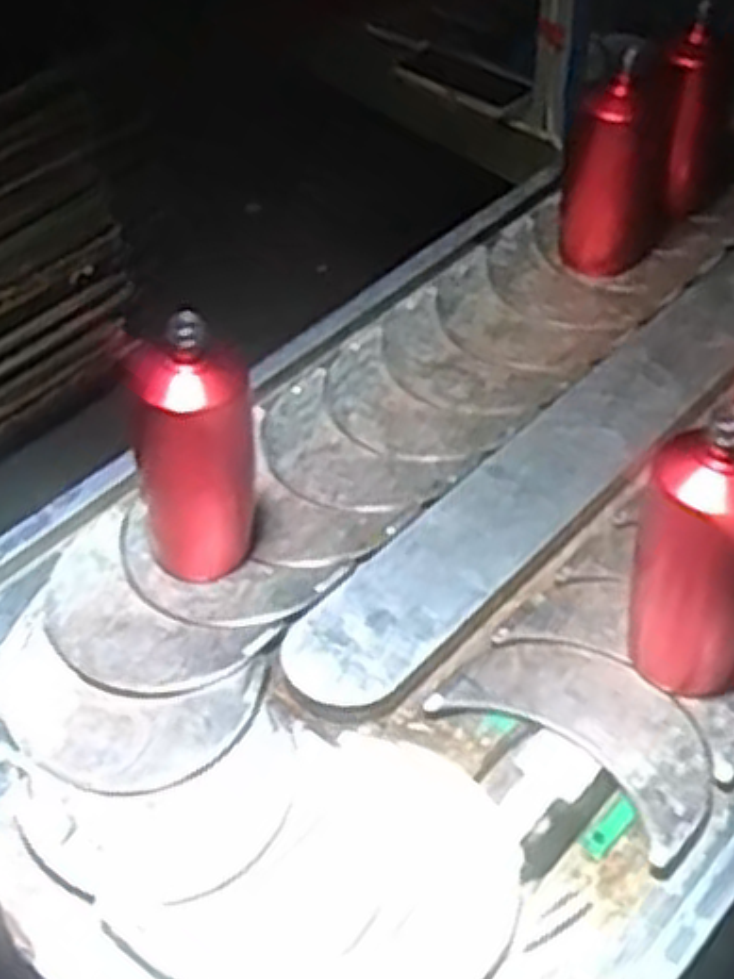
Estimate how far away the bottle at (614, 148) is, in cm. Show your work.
Edge pixels: (629, 46), (613, 277)
Actual size ≈ 21.8 cm
Size in pixels = √((629 − 613)² + (277 − 46)²) = 232 px
Focal length ≈ 1280 px
Depth = focal length × actual size ÷ size in pixels = 1280 × 21.8 ÷ 232 = 120.3 cm
